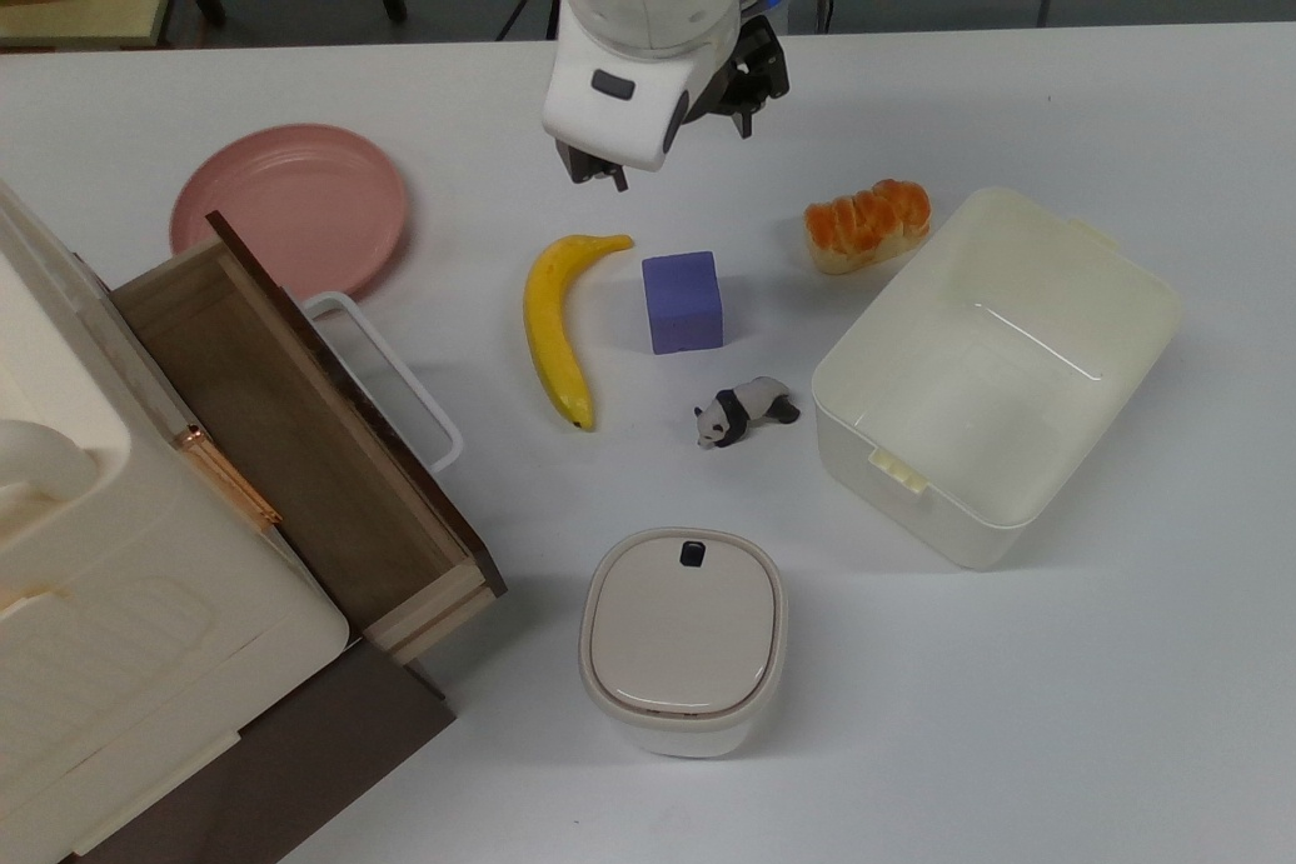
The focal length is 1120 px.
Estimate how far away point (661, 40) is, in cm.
53.7
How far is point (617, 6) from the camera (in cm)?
51.5
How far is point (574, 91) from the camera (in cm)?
55.8
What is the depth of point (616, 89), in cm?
55.6
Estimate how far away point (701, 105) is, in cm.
63.4
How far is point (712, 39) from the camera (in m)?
0.559
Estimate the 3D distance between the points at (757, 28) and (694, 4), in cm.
15.4
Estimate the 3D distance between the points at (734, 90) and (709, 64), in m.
0.138
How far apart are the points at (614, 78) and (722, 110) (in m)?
0.153
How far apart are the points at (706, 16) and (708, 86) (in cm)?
8.2
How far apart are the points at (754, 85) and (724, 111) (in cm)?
3.5
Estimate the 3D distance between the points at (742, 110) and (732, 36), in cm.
14.4
